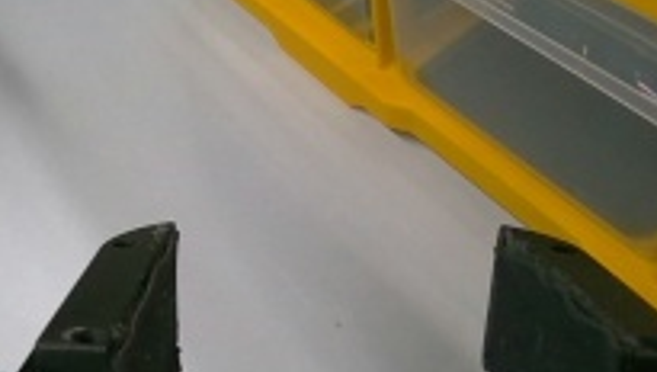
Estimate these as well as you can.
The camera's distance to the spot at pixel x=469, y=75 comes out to 232 millimetres.
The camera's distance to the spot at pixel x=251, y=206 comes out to 274 millimetres.
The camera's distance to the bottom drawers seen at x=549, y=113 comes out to 213 millimetres.
